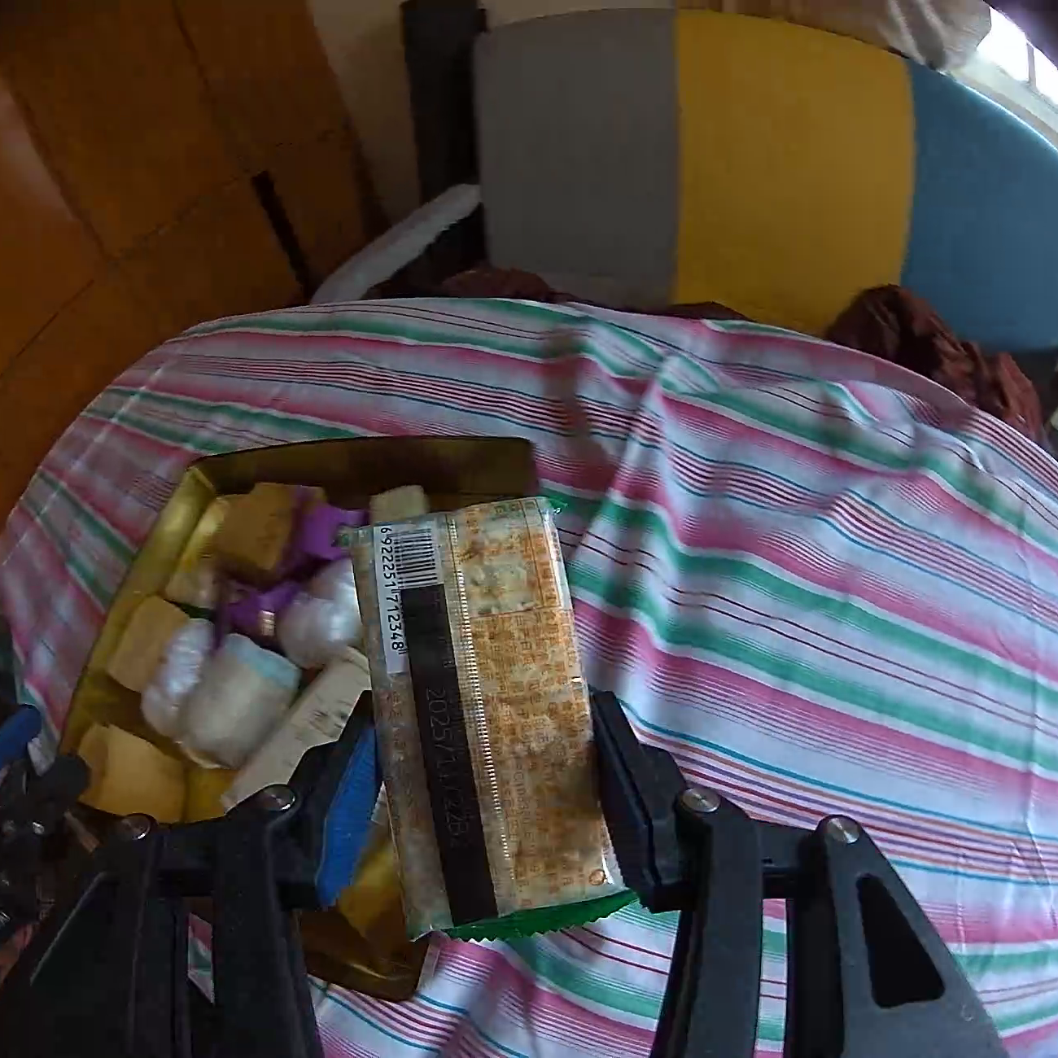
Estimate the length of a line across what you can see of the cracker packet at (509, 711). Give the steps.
Real size ≈ 4.8 cm
Edge pixels: (377, 733), (590, 699)
Apparent size = √((590 − 377)² + (733 − 699)²) = 216 px
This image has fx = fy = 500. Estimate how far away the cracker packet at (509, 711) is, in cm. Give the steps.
Distance = focal length × real size ÷ apparent size = 500 × 4.8 ÷ 216 = 11.1 cm
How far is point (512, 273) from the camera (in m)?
0.691
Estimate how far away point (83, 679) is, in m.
0.250
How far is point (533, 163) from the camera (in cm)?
66.9
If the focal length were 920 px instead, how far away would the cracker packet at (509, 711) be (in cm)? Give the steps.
Distance = focal length × real size ÷ apparent size = 920 × 4.8 ÷ 216 = 20.4 cm
